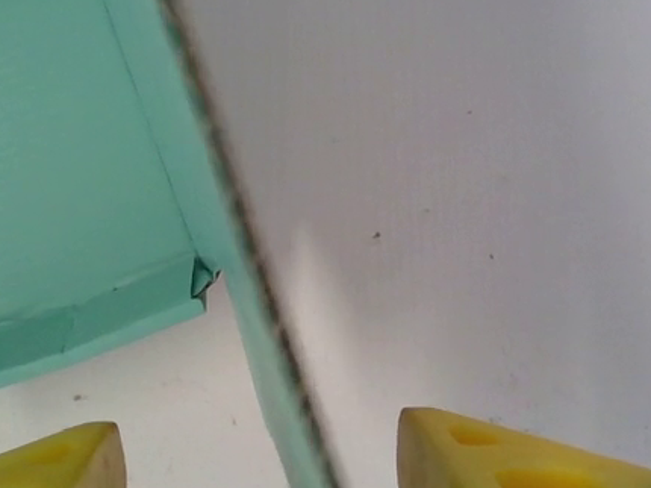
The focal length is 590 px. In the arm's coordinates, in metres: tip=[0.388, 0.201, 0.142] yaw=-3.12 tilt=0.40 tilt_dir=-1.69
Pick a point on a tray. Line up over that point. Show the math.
Tray: at (0, 143)
Where the gripper would land: (229, 291)
Error right in the image ≈ -0.081 m
Error up in the image ≈ 0.055 m
Image right, in the arm's axes = (cos(yaw), sin(yaw)) = (cos(-3.12), sin(-3.12)) = (-1.000, -0.022)
Image up, in the arm's axes = (-sin(yaw), cos(yaw)) = (0.022, -1.000)
Move = error right * image right + error up * image up = -0.081 * (-1.000, -0.022) + 0.055 * (0.022, -1.000) = (0.082, -0.053) m
Target = tip + move = (0.388, 0.201) + (0.082, -0.053) = (0.470, 0.148) m
Length of the move = sqrt(0.082^2 + (-0.053)^2) = 0.098 m
Lined up before the move (within 0.02 m)? 0.098 >= 0.02, so no
